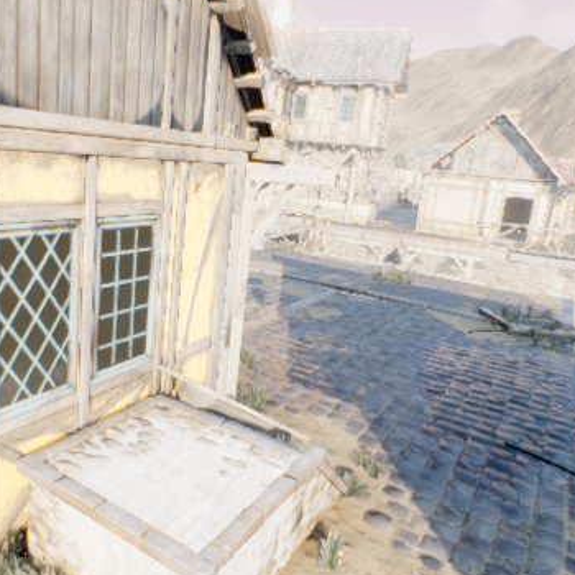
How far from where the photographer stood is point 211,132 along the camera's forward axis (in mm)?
4746

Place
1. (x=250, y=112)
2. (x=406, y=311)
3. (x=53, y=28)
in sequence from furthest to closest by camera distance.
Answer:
(x=406, y=311) → (x=250, y=112) → (x=53, y=28)

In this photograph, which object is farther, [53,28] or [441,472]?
[441,472]

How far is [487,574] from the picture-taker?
4328 mm

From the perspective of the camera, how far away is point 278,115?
2597 centimetres

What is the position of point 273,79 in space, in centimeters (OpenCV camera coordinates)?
(-77, -991, 2470)

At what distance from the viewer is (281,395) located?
6884 millimetres

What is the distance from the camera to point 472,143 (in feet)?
85.4

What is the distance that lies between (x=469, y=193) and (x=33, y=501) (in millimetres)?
26061

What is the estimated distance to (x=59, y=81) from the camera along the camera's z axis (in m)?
3.25

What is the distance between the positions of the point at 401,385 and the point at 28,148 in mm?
6076

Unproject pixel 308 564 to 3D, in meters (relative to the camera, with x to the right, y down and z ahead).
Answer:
(0.13, 2.08, 4.10)

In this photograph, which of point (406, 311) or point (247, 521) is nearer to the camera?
point (247, 521)

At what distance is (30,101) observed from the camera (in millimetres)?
3088

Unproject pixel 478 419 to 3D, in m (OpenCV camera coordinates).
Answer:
(2.35, 1.64, 6.99)

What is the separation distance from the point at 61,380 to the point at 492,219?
25.7m

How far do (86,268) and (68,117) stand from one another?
1070 mm

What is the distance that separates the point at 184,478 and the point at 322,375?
4238mm

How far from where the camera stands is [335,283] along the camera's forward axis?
13.7 m

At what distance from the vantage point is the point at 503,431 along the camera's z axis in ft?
22.2

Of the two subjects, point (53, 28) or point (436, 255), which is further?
point (436, 255)

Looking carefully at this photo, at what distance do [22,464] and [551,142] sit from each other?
8063cm

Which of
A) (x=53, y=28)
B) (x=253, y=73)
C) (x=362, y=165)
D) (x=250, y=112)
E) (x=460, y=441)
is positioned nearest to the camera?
(x=53, y=28)
